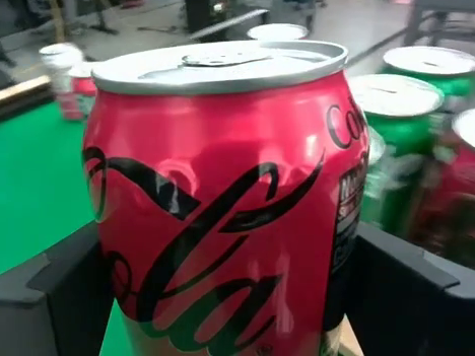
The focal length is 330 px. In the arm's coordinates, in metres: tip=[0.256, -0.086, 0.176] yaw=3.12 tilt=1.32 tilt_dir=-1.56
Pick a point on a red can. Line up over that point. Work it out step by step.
Red can: pixel (221, 194)
Where the gripper would land: (231, 228)
Gap right in the picture: about 0.000 m
Gap up in the picture: about -0.033 m (as if seen from straight overhead; perspective puts the point's pixel above the landing spot)
Picture right, in the arm's axes = (cos(yaw), sin(yaw)) = (cos(3.12), sin(3.12)) = (-1.000, 0.022)
Picture up, in the arm's axes = (-sin(yaw), cos(yaw)) = (-0.022, -1.000)
Move = gap right * picture right + gap up * picture up = 0.000 * (-1.000, 0.022) + (-0.033) * (-0.022, -1.000) = (0.001, 0.033) m
Goal = tip + move = (0.256, -0.086) + (0.001, 0.033) = (0.257, -0.053) m
Length of the move = sqrt(0.001^2 + 0.033^2) = 0.033 m
Already lined up (within 0.02 m)? 0.033 >= 0.02, so no
